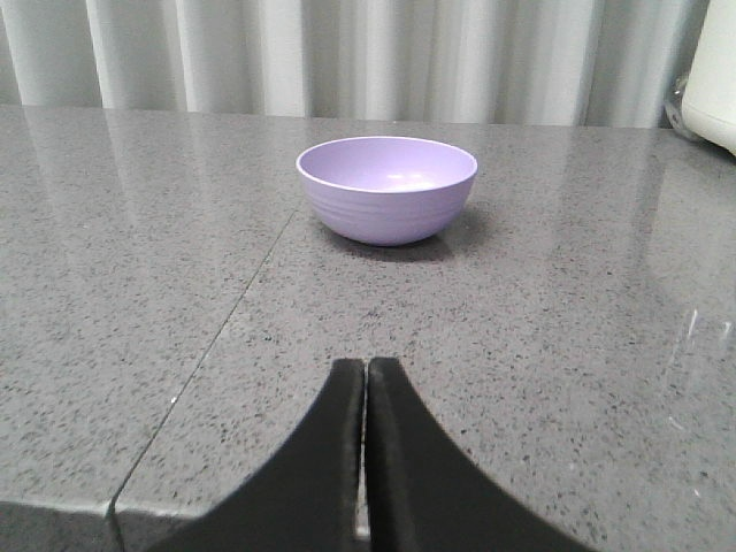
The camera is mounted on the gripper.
How far must I translate sideways so my jaws align with the bowl near <382, 204>, in centimetres? Leave out the unit. Count right as positive.
1.1

At what distance from the camera does the bowl near <382, 204> appear, in centimetres? Leave out the unit.
36.5

